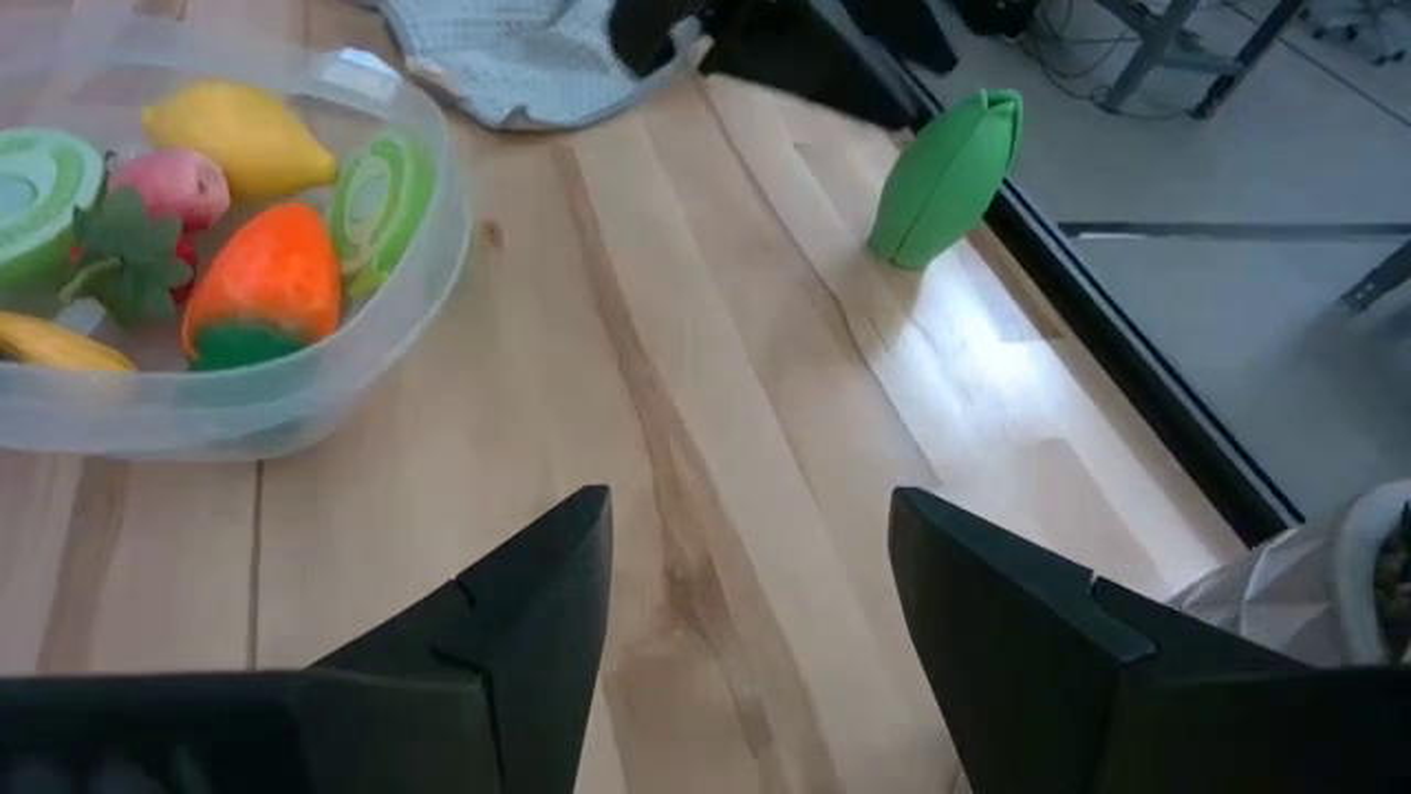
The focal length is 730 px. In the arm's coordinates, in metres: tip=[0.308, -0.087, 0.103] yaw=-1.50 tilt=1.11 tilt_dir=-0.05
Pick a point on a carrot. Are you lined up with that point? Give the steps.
Carrot: pixel (272, 283)
Going straight down, the gripper lands at: (642, 750)
Error right in the picture ≈ -0.123 m
Error up in the picture ≈ 0.104 m
Picture right, in the arm's axes = (cos(yaw), sin(yaw)) = (cos(-1.50), sin(-1.50)) = (0.071, -0.997)
Picture up, in the arm's axes = (-sin(yaw), cos(yaw)) = (0.997, 0.071)
Move = error right × picture right + error up × picture up = -0.123 × (0.071, -0.997) + 0.104 × (0.997, 0.071) = (0.095, 0.130) m
Goal = tip + move = (0.308, -0.087) + (0.095, 0.130) = (0.403, 0.043) m
Distance to move = √(0.095² + 0.130²) = 0.161 m
Lined up (within 0.02 m)? 0.161 ≥ 0.02, so no
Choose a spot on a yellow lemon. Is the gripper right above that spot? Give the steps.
Yellow lemon: pixel (228, 120)
Going straight down, the gripper lands at: (642, 750)
Error right in the picture ≈ -0.167 m
Error up in the picture ≈ 0.181 m
Picture right, in the arm's axes = (cos(yaw), sin(yaw)) = (cos(-1.50), sin(-1.50)) = (0.071, -0.997)
Picture up, in the arm's axes = (-sin(yaw), cos(yaw)) = (0.997, 0.071)
Move = error right × picture right + error up × picture up = -0.167 × (0.071, -0.997) + 0.181 × (0.997, 0.071) = (0.169, 0.179) m
Goal = tip + move = (0.308, -0.087) + (0.169, 0.179) = (0.477, 0.092) m
Distance to move = √(0.169² + 0.179²) = 0.246 m
Lined up (within 0.02 m)? 0.246 ≥ 0.02, so no
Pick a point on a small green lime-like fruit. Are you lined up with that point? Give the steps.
Small green lime-like fruit: pixel (384, 188)
Going straight down, the gripper lands at: (642, 750)
Error right in the picture ≈ -0.110 m
Error up in the picture ≈ 0.168 m
Picture right, in the arm's axes = (cos(yaw), sin(yaw)) = (cos(-1.50), sin(-1.50)) = (0.071, -0.997)
Picture up, in the arm's axes = (-sin(yaw), cos(yaw)) = (0.997, 0.071)
Move = error right × picture right + error up × picture up = -0.110 × (0.071, -0.997) + 0.168 × (0.997, 0.071) = (0.160, 0.122) m
Goal = tip + move = (0.308, -0.087) + (0.160, 0.122) = (0.468, 0.035) m
Distance to move = √(0.160² + 0.122²) = 0.201 m
Lined up (within 0.02 m)? 0.201 ≥ 0.02, so no
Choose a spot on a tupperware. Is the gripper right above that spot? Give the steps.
Tupperware: pixel (91, 65)
Going straight down, the gripper lands at: (642, 750)
Error right in the picture ≈ -0.221 m
Error up in the picture ≈ 0.202 m
Picture right, in the arm's axes = (cos(yaw), sin(yaw)) = (cos(-1.50), sin(-1.50)) = (0.071, -0.997)
Picture up, in the arm's axes = (-sin(yaw), cos(yaw)) = (0.997, 0.071)
Move = error right × picture right + error up × picture up = -0.221 × (0.071, -0.997) + 0.202 × (0.997, 0.071) = (0.186, 0.235) m
Goal = tip + move = (0.308, -0.087) + (0.186, 0.235) = (0.494, 0.148) m
Distance to move = √(0.186² + 0.235²) = 0.300 m
Lined up (within 0.02 m)? 0.300 ≥ 0.02, so no
